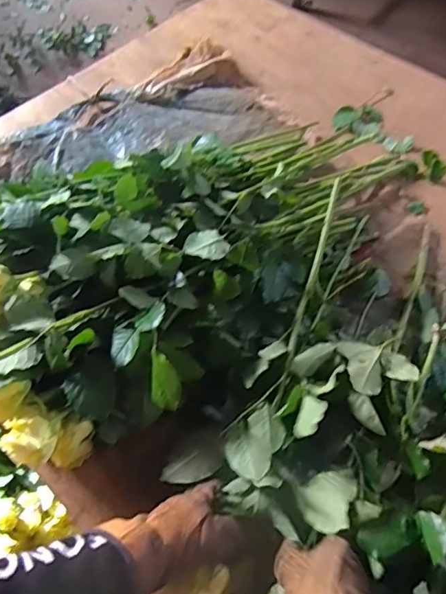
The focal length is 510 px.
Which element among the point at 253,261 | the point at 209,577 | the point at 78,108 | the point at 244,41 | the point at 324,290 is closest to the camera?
the point at 209,577

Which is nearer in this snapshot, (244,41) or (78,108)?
(78,108)

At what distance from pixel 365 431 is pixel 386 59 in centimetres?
70.3

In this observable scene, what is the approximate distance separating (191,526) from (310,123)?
65.2 centimetres

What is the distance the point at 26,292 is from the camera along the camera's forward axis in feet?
1.763

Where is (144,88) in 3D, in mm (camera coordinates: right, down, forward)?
(-138, -360, 868)

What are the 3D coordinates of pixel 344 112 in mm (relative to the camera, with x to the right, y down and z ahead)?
(200, -309, 870)

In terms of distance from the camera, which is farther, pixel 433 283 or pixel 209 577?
pixel 433 283

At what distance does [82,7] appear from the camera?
7.228ft

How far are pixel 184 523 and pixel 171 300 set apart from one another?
0.232m

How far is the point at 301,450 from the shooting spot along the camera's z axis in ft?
1.873

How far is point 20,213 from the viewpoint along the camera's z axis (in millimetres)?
562

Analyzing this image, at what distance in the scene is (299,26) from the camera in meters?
0.995

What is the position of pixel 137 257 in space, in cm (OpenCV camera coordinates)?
(-9.4, -4.4, 54.4)

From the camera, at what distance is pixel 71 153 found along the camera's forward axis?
0.790m

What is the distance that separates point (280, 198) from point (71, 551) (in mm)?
462

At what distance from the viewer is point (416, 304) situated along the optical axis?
68.4 cm

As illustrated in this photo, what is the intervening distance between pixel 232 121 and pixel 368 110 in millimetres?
228

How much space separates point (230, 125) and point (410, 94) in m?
0.326

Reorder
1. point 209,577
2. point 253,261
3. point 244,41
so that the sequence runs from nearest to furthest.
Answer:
1. point 209,577
2. point 253,261
3. point 244,41

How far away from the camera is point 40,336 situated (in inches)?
20.49

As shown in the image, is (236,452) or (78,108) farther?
(78,108)

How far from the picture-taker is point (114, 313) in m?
0.555
